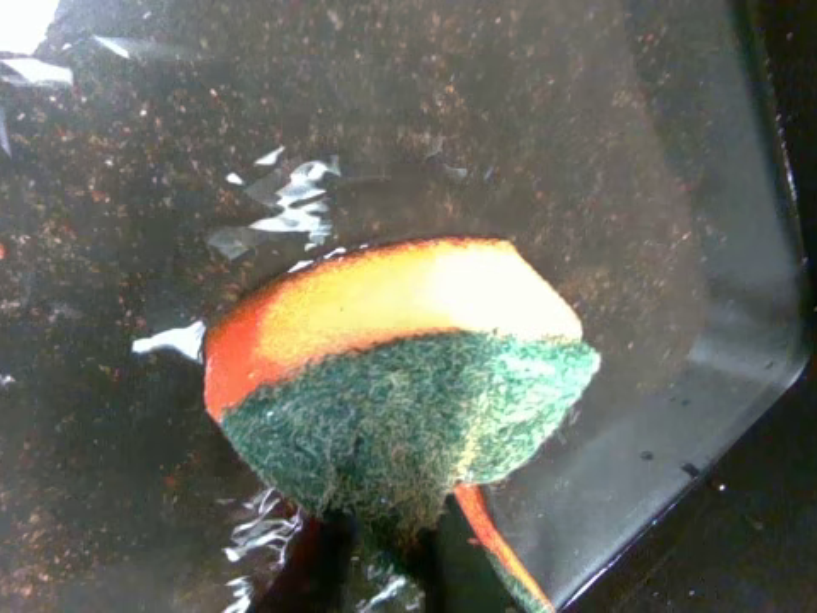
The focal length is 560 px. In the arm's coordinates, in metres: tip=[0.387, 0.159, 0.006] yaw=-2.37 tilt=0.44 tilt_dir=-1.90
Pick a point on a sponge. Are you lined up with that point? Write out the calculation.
Sponge: pixel (404, 365)
Where the gripper would land: (359, 463)
Offset right in the image ≈ -0.001 m
Offset up in the image ≈ 0.028 m
Image right, in the arm's axes = (cos(yaw), sin(yaw)) = (cos(-2.37), sin(-2.37)) = (-0.717, -0.697)
Image up, in the arm's axes = (-sin(yaw), cos(yaw)) = (0.697, -0.717)
Move = offset right × image right + offset up × image up = -0.001 × (-0.717, -0.697) + 0.028 × (0.697, -0.717) = (0.020, -0.019) m
Goal = tip + move = (0.387, 0.159) + (0.020, -0.019) = (0.407, 0.140) m
Length of the move = √(0.020² + (-0.019)²) = 0.028 m
Lined up (within 0.02 m)? 0.028 ≥ 0.02, so no
